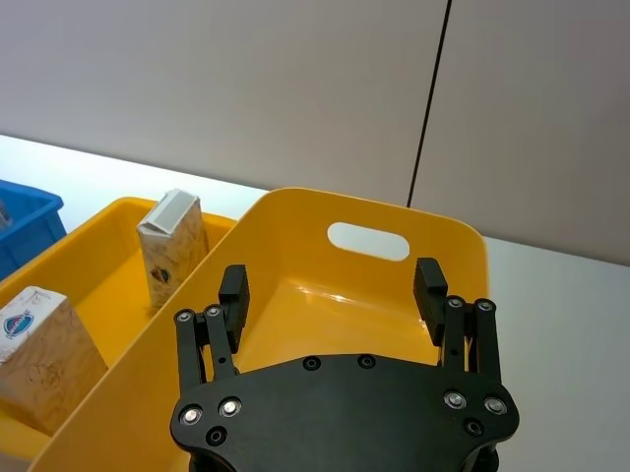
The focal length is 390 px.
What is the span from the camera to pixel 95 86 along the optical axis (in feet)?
1.739

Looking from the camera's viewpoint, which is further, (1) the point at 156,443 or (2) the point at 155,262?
(2) the point at 155,262

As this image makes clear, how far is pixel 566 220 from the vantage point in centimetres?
43.3

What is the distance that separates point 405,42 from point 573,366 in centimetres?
33.9

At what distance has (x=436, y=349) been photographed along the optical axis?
1.154 ft

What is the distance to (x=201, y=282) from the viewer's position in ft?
0.898

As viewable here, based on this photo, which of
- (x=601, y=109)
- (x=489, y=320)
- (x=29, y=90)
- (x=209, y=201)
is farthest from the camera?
(x=29, y=90)

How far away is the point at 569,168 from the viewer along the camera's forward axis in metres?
0.395

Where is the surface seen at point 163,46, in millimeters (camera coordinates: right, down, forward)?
(-182, -224, 457)

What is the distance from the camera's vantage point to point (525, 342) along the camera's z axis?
0.365 m

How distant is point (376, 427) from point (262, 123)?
17.06 inches

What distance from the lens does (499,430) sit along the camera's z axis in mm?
96

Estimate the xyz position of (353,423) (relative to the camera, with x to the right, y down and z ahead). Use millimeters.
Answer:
(10, 49, 100)

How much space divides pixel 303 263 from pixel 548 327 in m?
0.251

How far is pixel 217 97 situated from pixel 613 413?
0.512 meters

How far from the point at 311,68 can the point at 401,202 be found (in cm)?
19.2

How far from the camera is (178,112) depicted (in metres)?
0.513

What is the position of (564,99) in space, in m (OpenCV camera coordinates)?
(0.231, -0.126, 0.356)

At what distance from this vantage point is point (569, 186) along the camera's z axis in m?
0.407

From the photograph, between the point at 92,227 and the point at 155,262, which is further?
the point at 92,227

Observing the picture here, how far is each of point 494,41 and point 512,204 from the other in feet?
0.591

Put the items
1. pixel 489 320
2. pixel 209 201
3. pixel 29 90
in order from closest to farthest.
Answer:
pixel 489 320 → pixel 209 201 → pixel 29 90
